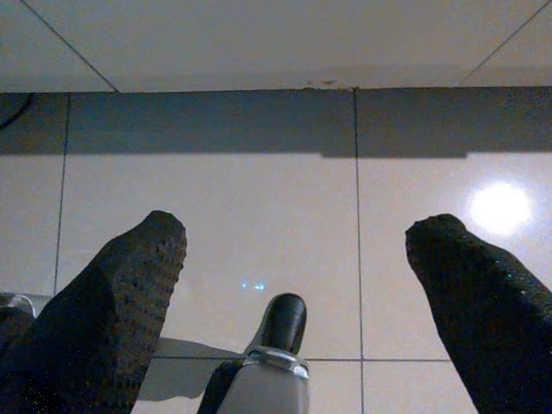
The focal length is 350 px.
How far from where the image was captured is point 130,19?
0.412 metres

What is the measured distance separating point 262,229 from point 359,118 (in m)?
0.277

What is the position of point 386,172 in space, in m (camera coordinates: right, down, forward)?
(0.204, -0.056, 0.635)

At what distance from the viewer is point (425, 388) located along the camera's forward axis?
0.592m

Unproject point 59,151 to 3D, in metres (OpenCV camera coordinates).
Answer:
(-0.425, -0.102, 0.672)

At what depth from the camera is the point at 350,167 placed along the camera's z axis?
640 millimetres

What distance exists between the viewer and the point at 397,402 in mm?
591

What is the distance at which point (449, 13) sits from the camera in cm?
40.5

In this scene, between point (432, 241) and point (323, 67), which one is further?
point (323, 67)

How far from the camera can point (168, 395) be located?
61.1 centimetres

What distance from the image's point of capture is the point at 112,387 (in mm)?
63

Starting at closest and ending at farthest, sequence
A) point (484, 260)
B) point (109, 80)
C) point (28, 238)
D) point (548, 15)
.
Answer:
1. point (484, 260)
2. point (548, 15)
3. point (109, 80)
4. point (28, 238)

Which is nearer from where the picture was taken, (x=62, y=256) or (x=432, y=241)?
(x=432, y=241)

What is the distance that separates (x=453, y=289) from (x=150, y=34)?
1.564 ft

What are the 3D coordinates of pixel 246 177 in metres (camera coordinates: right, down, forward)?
(-0.057, -0.049, 0.648)

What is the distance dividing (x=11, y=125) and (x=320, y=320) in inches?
28.00

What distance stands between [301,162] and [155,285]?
581 mm

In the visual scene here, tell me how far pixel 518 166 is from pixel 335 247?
0.370 metres

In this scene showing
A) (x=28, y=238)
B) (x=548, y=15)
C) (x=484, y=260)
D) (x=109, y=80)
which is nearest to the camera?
(x=484, y=260)

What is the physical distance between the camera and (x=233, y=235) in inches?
24.84

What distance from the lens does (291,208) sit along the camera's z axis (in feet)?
2.083

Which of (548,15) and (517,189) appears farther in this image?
(517,189)
